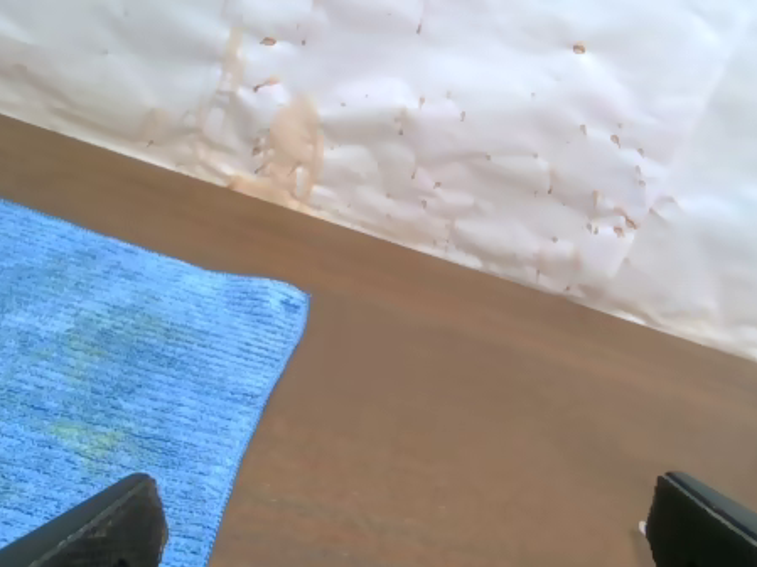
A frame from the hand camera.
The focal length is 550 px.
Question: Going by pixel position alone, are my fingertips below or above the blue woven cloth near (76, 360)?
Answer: Below

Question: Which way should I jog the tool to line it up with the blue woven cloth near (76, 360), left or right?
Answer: Left

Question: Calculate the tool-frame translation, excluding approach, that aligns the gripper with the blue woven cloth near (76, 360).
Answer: Left by 19.9 cm and down by 9.8 cm

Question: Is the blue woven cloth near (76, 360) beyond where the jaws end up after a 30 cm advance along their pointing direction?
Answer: No

